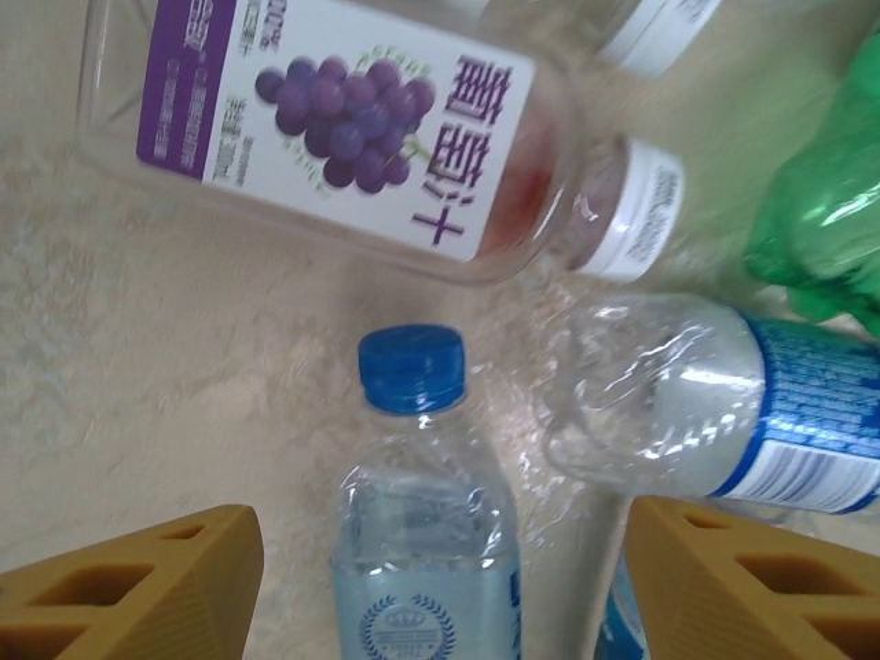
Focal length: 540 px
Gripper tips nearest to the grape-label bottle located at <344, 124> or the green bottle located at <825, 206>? the grape-label bottle
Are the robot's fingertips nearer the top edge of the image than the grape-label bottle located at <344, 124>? no
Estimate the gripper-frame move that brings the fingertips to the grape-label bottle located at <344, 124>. left by 1.0 inches, up by 2.3 inches, forward by 2.9 inches
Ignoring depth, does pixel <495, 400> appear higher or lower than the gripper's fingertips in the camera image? higher
